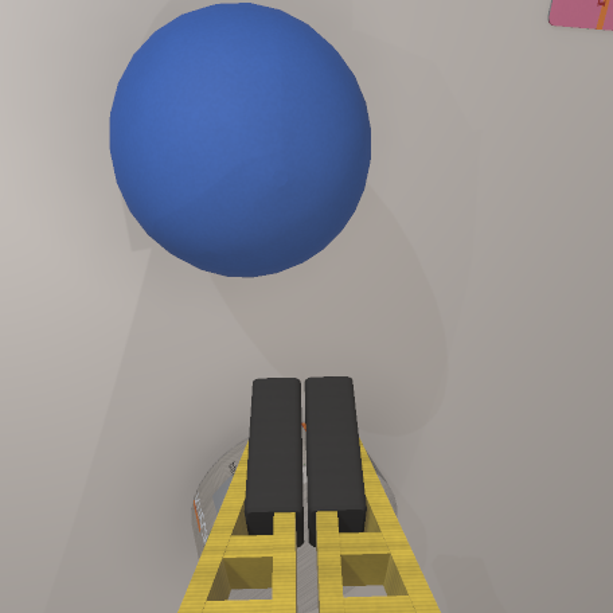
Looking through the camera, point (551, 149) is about 0.218 metres away.
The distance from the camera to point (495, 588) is 0.347 metres.
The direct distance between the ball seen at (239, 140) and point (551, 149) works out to 0.155 metres.
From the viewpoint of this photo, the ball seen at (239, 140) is 0.113 metres away.
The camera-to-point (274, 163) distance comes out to 0.115 metres.
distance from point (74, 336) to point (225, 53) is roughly 0.114 metres
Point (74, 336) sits 0.186 metres from the camera.
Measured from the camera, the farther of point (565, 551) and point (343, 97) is point (565, 551).
